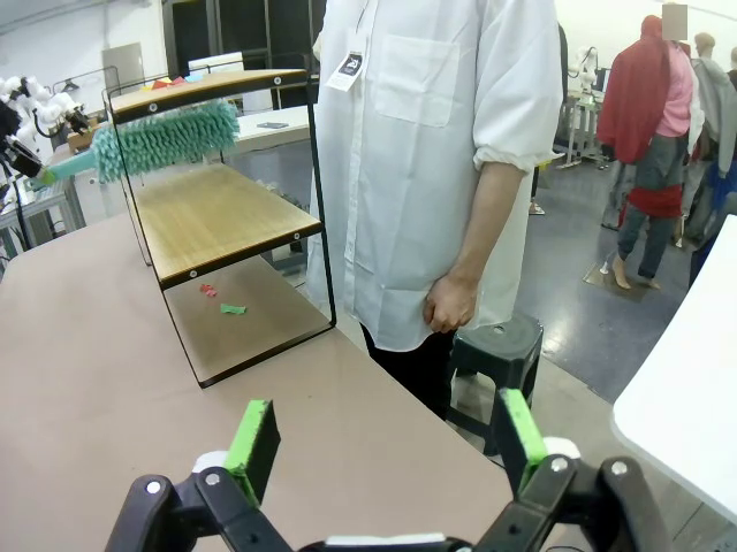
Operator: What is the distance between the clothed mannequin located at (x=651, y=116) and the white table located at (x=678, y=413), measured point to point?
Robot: 69.9 inches
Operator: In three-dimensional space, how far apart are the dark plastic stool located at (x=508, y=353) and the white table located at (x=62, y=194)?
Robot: 89.7 inches
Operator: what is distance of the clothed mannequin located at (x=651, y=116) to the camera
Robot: 60.8 inches
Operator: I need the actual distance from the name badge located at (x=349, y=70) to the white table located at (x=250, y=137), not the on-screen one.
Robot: 50.3 inches
